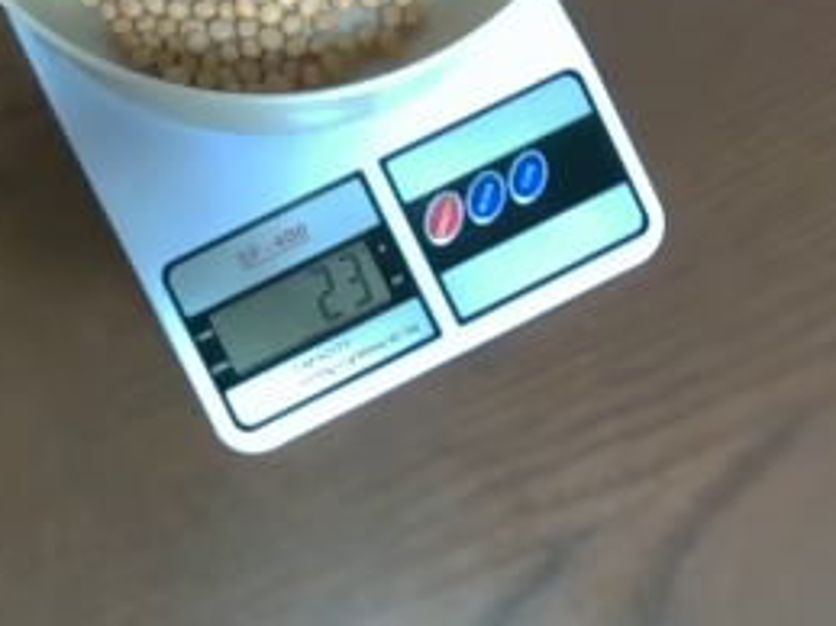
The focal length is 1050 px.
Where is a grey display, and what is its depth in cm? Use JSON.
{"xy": [334, 292], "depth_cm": 31.2}
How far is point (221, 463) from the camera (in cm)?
32.5
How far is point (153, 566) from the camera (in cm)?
32.1
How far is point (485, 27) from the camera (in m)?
0.228
